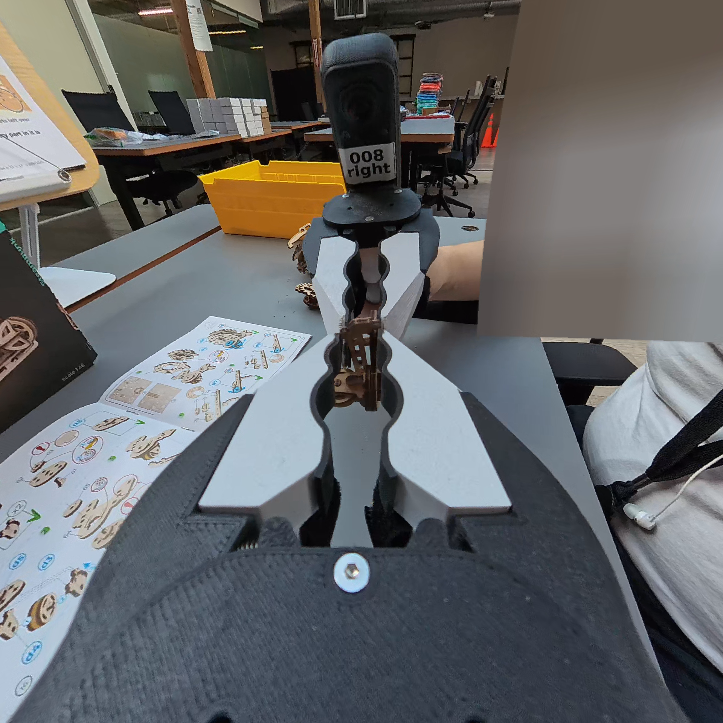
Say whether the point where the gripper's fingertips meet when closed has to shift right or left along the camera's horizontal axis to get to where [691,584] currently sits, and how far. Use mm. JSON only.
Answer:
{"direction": "right", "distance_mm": 243}

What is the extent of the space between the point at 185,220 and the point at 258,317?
0.494m

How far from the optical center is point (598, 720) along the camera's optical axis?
37 mm

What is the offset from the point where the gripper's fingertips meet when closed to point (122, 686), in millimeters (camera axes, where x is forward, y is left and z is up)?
(-113, 30, -57)

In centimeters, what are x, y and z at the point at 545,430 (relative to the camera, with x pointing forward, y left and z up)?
(24.7, -15.0, -5.7)

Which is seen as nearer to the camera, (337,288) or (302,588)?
(302,588)

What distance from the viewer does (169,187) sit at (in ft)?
7.804

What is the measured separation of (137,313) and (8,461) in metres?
0.222

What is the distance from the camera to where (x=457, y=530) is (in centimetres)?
6.1

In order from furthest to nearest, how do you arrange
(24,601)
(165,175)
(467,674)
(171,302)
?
(165,175) → (171,302) → (24,601) → (467,674)

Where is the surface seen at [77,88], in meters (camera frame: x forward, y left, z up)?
(3.563, 3.337, 3.204)

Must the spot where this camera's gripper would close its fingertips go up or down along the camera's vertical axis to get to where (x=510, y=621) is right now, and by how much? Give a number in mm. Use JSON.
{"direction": "down", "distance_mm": 53}

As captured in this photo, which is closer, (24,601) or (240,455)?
(240,455)

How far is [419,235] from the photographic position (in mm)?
201

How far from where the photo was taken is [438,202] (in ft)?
10.179

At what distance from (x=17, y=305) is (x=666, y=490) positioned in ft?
1.787

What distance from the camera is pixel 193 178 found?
2.530 metres

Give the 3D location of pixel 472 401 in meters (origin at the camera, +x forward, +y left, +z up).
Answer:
(0.091, -0.033, -0.012)

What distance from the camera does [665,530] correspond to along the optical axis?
0.239m

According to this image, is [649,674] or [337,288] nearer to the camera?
[649,674]

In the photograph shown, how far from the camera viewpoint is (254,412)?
8.8 cm

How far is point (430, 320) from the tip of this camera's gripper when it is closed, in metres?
0.236

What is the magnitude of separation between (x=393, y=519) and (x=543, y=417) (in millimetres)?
157

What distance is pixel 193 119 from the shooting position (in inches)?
106.80

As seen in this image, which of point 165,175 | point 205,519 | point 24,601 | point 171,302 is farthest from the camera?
point 165,175

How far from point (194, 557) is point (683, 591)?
0.350 m

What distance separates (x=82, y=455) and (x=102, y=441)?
0.014 metres
